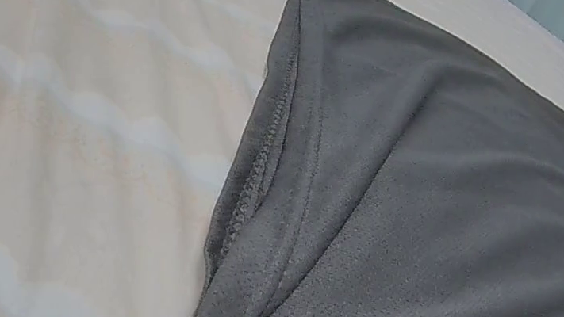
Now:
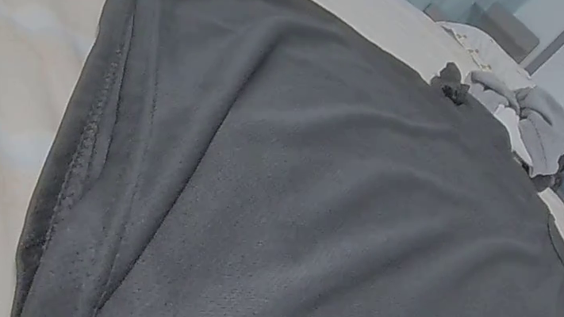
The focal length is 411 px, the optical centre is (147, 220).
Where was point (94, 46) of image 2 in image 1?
[263, 84]
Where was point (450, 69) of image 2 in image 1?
out of view
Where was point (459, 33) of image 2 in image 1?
out of view
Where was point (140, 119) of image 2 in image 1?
[307, 152]
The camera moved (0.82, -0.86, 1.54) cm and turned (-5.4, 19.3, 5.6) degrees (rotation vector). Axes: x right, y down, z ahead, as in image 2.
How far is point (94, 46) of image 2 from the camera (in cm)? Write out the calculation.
Match in image 1: (263, 84)
Lens distortion: too large to triangulate
Depth ≈ 17.7 cm
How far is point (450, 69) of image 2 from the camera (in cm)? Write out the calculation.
Match in image 1: out of view, so can't triangulate
Depth ≈ 50.9 cm
